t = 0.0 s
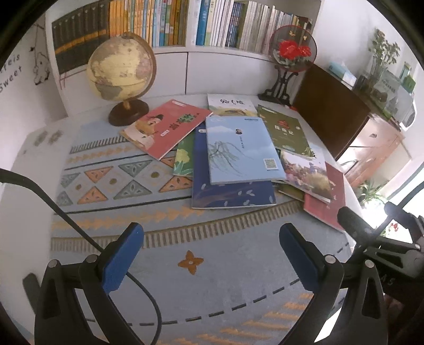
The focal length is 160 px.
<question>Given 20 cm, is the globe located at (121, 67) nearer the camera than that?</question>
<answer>No.</answer>
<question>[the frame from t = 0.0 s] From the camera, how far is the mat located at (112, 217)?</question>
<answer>27 cm.</answer>
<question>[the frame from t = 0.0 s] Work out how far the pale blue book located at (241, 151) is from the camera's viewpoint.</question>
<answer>36 cm.</answer>
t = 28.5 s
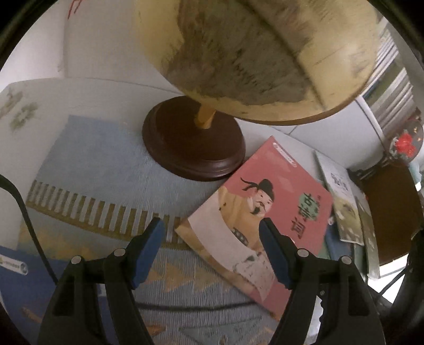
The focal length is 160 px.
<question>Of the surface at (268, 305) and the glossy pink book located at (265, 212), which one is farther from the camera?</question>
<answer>The glossy pink book located at (265, 212).</answer>
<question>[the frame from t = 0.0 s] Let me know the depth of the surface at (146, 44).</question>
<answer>27 cm.</answer>
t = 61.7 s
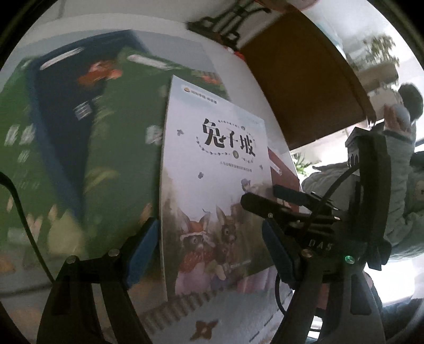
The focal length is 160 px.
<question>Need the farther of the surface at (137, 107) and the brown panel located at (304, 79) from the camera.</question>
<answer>The brown panel located at (304, 79).</answer>
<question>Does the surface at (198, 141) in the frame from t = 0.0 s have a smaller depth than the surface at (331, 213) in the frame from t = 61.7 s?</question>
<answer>No.</answer>
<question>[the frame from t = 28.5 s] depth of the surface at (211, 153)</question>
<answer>18 cm.</answer>
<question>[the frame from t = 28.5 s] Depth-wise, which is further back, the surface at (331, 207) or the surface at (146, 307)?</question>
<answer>The surface at (331, 207).</answer>
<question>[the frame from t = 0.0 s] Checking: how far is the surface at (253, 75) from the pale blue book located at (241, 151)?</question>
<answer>39 cm.</answer>
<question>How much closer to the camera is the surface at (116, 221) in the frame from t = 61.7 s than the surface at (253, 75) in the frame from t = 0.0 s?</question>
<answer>43 cm.</answer>
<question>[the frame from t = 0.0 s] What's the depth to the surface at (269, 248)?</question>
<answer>27 cm.</answer>
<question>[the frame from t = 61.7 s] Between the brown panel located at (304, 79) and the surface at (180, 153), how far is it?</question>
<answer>36 cm.</answer>
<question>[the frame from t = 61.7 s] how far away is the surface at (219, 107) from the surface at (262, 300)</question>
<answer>29 cm.</answer>
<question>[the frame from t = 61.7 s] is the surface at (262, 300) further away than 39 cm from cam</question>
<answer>No.</answer>
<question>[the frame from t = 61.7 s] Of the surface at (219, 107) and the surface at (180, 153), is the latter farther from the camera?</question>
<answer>No.</answer>
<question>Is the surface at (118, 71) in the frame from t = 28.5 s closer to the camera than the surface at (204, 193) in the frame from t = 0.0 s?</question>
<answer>Yes.</answer>
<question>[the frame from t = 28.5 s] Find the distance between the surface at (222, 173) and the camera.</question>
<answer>18 cm.</answer>
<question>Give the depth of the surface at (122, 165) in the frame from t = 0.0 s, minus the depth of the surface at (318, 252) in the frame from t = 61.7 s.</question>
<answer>24 cm.</answer>
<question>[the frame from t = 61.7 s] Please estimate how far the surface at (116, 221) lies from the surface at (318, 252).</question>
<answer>15 cm.</answer>
